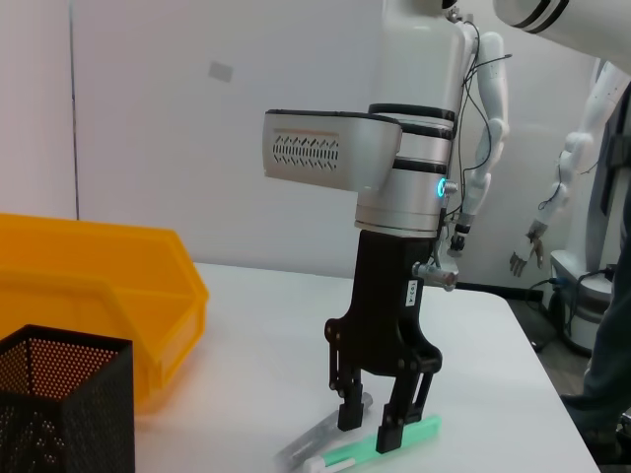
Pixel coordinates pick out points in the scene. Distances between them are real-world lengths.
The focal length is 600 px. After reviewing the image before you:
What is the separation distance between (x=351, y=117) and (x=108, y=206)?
595 mm

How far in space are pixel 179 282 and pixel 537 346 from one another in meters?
2.311

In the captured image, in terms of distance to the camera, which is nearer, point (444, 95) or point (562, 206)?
point (444, 95)

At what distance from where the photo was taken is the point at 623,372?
1.420 m

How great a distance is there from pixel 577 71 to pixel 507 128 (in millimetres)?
632

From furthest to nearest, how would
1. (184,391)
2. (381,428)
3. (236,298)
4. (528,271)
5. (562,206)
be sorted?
(528,271) → (562,206) → (236,298) → (184,391) → (381,428)

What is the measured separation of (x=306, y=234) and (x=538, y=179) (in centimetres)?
222.9

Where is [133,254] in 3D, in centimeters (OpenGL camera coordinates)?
(-16.1, -1.4, -55.4)

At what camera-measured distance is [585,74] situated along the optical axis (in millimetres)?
2610

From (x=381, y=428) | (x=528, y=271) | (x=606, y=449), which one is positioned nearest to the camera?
(x=381, y=428)

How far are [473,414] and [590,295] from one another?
218.1 centimetres

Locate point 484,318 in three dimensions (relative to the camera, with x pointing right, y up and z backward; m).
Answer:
(0.208, -0.095, -0.715)

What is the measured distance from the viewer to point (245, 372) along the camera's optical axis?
553mm

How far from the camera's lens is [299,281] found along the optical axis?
0.794m

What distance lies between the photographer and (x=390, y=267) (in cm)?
37.6

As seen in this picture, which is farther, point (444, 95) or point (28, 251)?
point (28, 251)

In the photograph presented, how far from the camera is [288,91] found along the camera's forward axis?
0.783 m

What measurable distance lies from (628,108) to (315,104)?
209.4 centimetres

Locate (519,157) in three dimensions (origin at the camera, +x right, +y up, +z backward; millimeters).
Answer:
(956, 374, -2751)

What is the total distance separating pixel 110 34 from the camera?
0.780 m

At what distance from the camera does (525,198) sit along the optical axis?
2.809m

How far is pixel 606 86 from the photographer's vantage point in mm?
2200

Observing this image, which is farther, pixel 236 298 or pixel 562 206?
pixel 562 206
